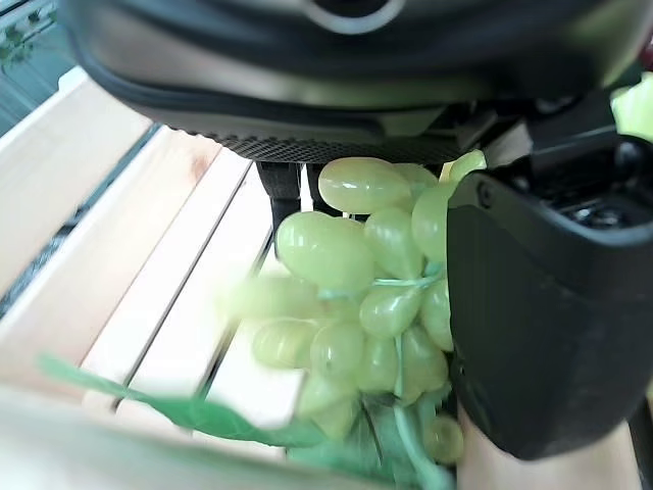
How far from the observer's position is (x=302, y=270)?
9.7 centimetres

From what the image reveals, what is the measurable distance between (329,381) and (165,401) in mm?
78

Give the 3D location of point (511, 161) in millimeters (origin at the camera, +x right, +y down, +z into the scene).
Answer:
(33, -19, 62)

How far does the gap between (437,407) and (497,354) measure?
6.3 cm

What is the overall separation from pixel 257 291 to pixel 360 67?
0.12 meters

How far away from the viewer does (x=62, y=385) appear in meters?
0.17

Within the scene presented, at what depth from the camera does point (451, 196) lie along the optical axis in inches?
2.95

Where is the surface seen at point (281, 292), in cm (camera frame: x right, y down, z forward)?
(-3.0, 1.7, 14.6)

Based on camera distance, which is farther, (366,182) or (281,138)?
(366,182)

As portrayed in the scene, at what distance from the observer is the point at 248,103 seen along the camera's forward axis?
0.186 ft

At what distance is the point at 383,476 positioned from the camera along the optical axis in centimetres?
12.4

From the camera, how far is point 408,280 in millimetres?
94

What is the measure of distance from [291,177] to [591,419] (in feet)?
0.34

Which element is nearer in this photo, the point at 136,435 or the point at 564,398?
the point at 564,398

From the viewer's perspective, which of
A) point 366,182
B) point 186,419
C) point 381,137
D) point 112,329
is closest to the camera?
point 381,137

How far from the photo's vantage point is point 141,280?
24.3cm

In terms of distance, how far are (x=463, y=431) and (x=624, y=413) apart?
7.1 centimetres

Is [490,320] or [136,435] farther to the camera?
[136,435]

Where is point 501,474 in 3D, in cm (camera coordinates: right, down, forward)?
(5.5, 7.7, 11.0)

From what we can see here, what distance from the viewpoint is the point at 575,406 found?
0.06m

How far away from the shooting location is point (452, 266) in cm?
8.3

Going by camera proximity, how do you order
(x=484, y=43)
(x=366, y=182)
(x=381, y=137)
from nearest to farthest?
(x=484, y=43) < (x=381, y=137) < (x=366, y=182)

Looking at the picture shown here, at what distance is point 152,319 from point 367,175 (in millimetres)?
205
